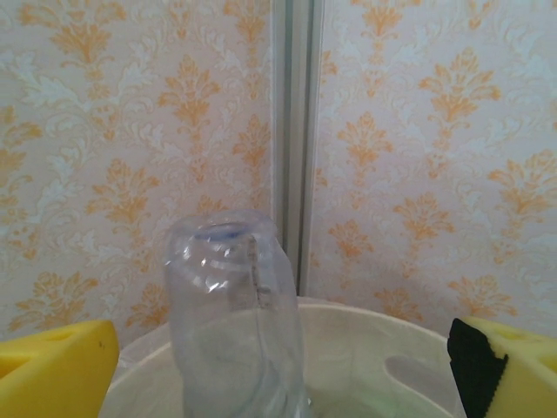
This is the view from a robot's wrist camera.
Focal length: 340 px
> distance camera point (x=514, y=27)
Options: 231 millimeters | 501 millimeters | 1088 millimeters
231 millimeters
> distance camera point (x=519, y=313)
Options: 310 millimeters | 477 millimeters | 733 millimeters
310 millimeters
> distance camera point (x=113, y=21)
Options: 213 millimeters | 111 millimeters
213 millimeters
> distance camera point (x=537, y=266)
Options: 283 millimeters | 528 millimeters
283 millimeters
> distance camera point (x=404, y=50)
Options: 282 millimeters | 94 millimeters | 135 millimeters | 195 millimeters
282 millimeters
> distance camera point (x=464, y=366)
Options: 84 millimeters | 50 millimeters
84 millimeters
